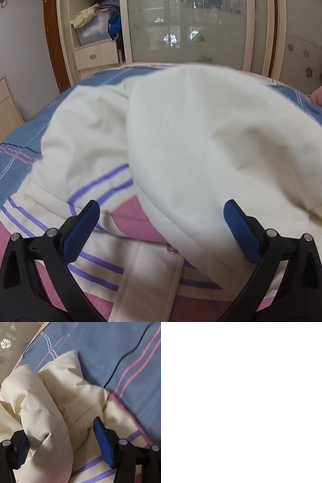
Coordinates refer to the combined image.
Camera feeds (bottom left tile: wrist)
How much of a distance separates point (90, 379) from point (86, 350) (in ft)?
0.30

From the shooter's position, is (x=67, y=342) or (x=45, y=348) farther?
(x=45, y=348)

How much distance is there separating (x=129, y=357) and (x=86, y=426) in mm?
126

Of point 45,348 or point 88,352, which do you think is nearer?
point 88,352

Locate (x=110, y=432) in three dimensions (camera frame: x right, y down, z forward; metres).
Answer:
(0.026, 0.026, 0.097)

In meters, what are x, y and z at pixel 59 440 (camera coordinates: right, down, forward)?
(-0.020, 0.036, 0.107)

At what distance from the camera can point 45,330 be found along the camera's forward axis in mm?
605

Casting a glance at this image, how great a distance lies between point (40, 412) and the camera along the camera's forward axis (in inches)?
4.20

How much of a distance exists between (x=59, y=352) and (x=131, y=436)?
33.8cm

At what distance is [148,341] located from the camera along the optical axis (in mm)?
148

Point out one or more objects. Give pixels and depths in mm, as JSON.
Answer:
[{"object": "jacket", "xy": [44, 418], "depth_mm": 104}, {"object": "blue sheet", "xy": [152, 357], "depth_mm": 138}]

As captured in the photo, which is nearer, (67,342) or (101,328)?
(101,328)

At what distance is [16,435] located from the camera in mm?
89

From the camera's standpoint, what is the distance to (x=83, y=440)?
144 mm

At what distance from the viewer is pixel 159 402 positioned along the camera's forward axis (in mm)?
115

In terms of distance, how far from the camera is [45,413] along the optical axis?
0.11 metres

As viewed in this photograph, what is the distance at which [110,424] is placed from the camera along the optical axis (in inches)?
5.43

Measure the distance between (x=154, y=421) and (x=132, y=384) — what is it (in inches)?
2.42
